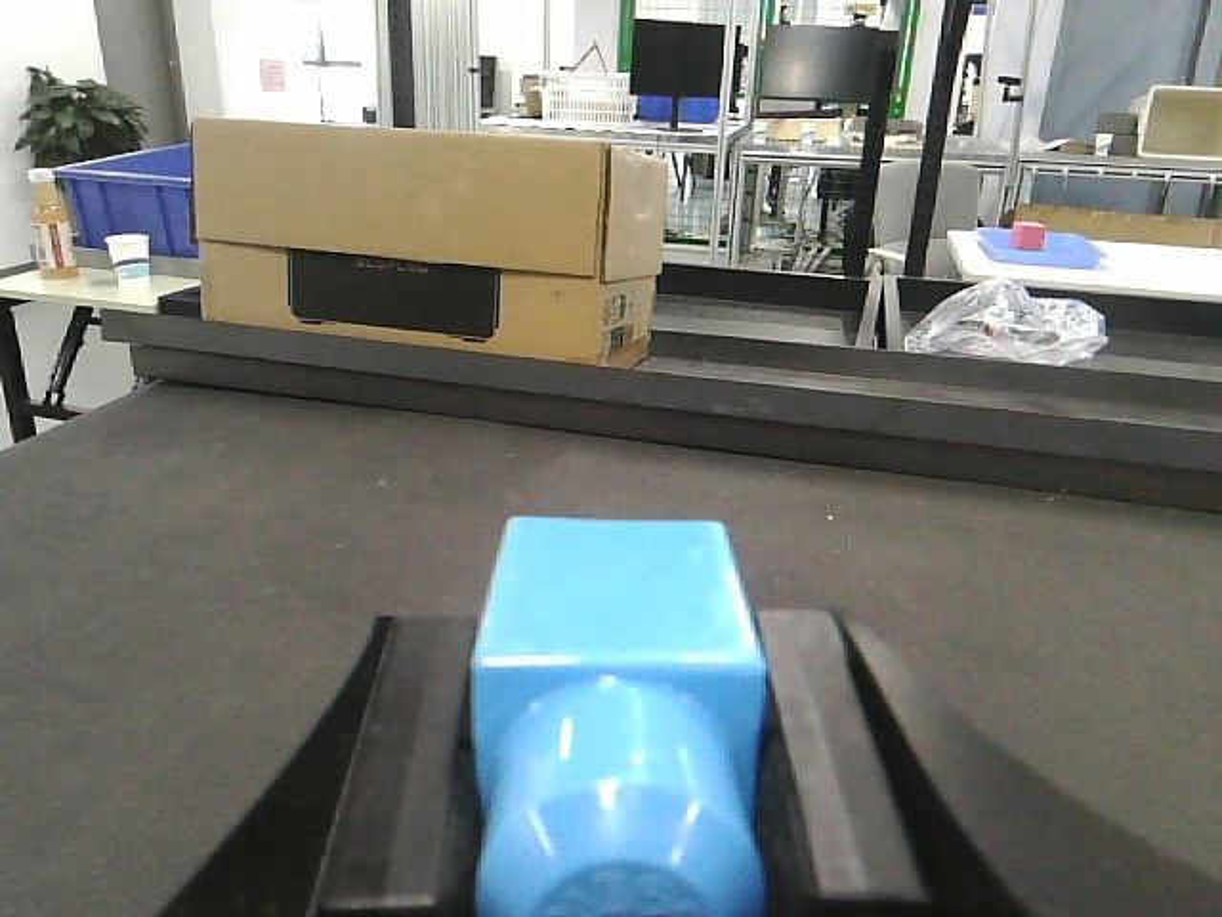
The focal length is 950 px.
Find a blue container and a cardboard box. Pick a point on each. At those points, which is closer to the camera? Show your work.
Blue container: pixel (134, 191), depth ~ 168.7 cm
Cardboard box: pixel (493, 243), depth ~ 94.8 cm
Comparison: 94.8 < 168.7
Closer: cardboard box
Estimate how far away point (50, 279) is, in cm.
168.2
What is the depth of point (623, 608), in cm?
10.2
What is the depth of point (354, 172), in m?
0.964
